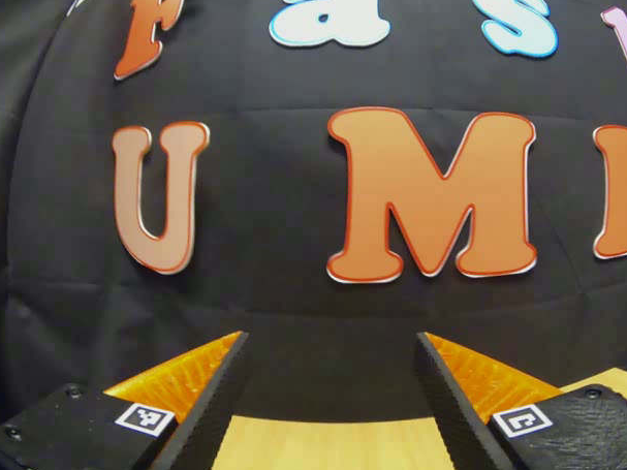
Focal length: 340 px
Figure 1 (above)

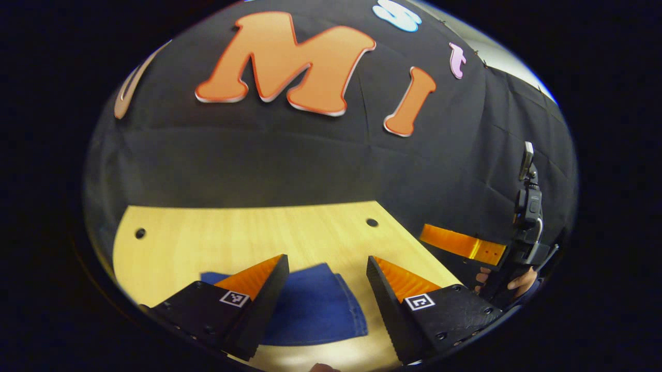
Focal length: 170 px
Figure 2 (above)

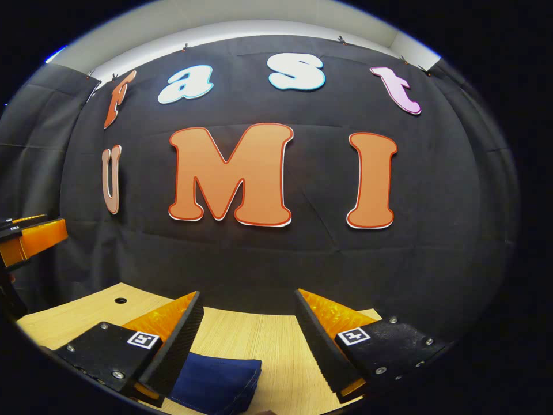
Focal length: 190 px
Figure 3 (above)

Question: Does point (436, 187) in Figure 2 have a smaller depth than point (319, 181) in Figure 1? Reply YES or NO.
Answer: NO

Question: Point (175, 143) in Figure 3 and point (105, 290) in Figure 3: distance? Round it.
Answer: ~73cm

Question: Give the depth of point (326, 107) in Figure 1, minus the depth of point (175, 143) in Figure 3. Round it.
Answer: 10cm

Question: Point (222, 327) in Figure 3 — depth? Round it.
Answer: ~43cm

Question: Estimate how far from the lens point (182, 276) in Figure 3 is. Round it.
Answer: ~50cm

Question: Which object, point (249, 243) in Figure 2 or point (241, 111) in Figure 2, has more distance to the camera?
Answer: point (249, 243) in Figure 2

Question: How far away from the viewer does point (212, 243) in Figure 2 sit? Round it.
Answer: ~39cm

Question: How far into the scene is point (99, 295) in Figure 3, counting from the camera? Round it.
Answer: ~38cm

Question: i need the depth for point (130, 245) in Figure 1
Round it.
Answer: ~61cm

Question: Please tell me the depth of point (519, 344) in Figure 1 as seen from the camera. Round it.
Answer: ~55cm

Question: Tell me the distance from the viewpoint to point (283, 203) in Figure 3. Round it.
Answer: ~45cm

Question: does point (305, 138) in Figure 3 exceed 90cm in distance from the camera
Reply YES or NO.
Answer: NO

